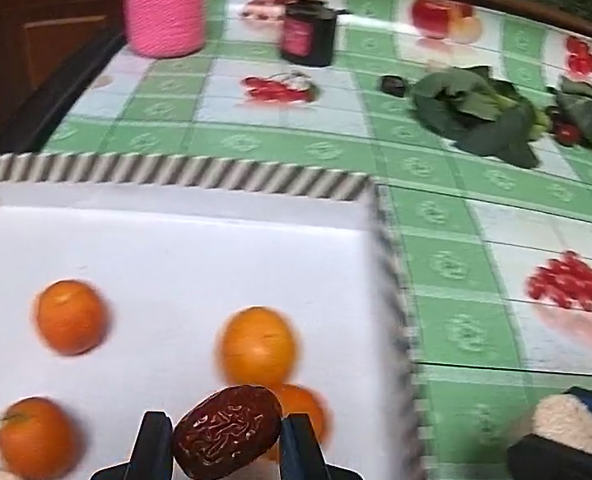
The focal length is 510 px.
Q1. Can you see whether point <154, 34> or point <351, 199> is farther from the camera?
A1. point <154, 34>

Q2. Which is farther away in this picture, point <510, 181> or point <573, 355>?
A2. point <510, 181>

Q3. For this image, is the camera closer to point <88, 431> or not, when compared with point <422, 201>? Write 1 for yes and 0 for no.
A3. 1

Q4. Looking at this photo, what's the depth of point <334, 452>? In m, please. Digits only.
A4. 0.184

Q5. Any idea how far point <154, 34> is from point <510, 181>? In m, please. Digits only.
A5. 0.345

